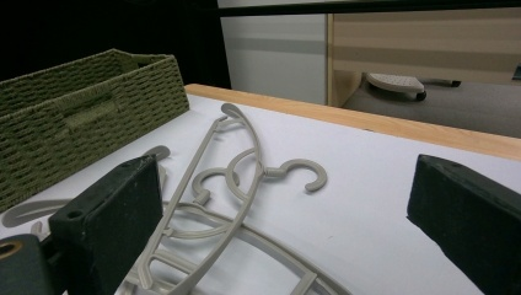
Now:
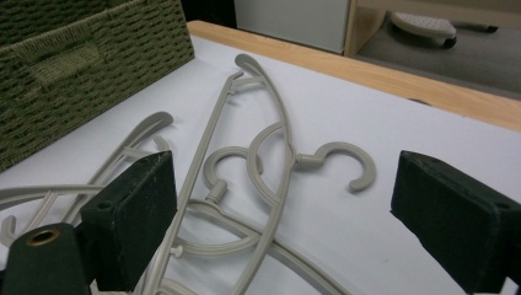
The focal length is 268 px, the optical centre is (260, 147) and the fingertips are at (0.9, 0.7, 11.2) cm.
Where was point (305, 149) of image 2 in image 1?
[272, 165]
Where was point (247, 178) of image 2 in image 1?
[226, 189]
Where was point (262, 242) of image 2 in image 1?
[232, 226]
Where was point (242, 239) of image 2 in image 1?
[218, 227]
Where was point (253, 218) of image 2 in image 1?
[229, 215]
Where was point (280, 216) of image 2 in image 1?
[247, 209]
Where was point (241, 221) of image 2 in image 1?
[218, 215]
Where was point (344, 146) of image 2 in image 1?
[303, 162]
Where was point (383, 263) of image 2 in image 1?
[329, 238]
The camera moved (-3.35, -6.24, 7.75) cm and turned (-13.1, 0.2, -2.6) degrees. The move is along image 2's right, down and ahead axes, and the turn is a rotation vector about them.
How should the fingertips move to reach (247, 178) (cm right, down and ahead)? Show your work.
Same point in image 1: (226, 189)
Lens distortion: small
Corrected for the turn = (226, 189) rotated by (13.1, -0.2, 2.6) degrees = (225, 126)
Shift in y = 126 - 178 = -52 px
Pixels from centre = 126 - 147 = -21 px
Depth = (focal length × move down - pixels from centre × move ahead) / shift = (268 × (-6.24) - (-21) × 7.75) / (-52) = (-1672.32 - (-162.75)) / (-52) = -1509.57 / (-52) = 29.0 cm
Right of the camera = (x - centre x) × depth / focal length = (247 - 260) × 29.0 / 268 = -1.4 cm
Down from the camera = (y - centre y) × depth / focal length = (178 - 147) × 29.0 / 268 = 3.4 cm
Offset = (right, down, depth) - fingertips = (-1.4, 3.4, 29.0) - (0.9, 0.7, 11.2) = (-2.3, 2.7, 17.8) cm
Between the fingers? no
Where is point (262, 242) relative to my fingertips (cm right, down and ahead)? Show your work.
Same point in image 1: (232, 226)
Lens distortion: small
Corrected for the turn = (232, 226) rotated by (13.1, -0.2, 2.6) degrees = (230, 161)
Shift in y = 161 - 242 = -81 px
Pixels from centre = 161 - 147 = 14 px
Depth = (focal length × move down - pixels from centre × move ahead) / shift = (268 × (-6.24) - 14 × 7.75) / (-81) = (-1672.32 - 108.5) / (-81) = -1780.82 / (-81) = 22.0 cm
Right of the camera = (x - centre x) × depth / focal length = (262 - 260) × 22.0 / 268 = 0.2 cm
Down from the camera = (y - centre y) × depth / focal length = (242 - 147) × 22.0 / 268 = 7.8 cm
Offset = (right, down, depth) - fingertips = (0.2, 7.8, 22.0) - (0.9, 0.7, 11.2) = (-0.7, 7.1, 10.8) cm
Between the fingers? no
